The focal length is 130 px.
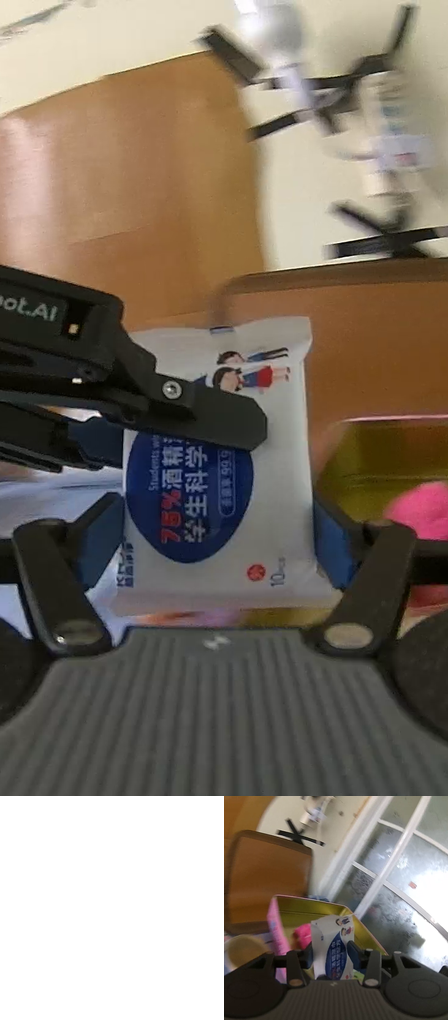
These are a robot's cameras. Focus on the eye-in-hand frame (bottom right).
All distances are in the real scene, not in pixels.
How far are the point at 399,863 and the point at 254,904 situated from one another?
57.4cm

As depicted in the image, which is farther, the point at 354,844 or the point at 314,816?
the point at 354,844

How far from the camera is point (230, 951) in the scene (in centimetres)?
15.2

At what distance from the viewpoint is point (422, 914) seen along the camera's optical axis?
1.386 ft

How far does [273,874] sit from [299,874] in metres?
0.124

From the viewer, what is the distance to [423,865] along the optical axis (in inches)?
15.97

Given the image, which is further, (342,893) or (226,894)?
(342,893)

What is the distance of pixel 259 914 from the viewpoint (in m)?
0.345

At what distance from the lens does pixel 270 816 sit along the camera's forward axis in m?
0.302

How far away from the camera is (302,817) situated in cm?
37.2

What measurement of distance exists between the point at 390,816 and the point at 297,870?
530mm

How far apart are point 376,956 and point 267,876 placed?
1.406ft

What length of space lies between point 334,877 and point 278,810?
453 millimetres

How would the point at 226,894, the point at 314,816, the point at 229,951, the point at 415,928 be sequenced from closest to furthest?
the point at 229,951 → the point at 226,894 → the point at 314,816 → the point at 415,928

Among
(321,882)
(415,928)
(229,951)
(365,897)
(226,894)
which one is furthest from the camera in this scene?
(321,882)

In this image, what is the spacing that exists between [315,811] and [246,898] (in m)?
0.368

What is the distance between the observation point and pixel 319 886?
0.695 metres

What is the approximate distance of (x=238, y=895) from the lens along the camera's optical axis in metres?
0.323

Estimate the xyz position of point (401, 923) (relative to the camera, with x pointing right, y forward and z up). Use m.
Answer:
(0.270, 0.477, -0.063)

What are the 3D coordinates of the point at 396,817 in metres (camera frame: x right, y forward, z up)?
(0.297, 0.460, 0.443)

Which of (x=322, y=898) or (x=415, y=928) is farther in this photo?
(x=322, y=898)

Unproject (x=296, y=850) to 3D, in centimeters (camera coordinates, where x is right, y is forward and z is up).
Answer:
(-14.9, 44.3, 22.3)

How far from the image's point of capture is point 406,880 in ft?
1.500
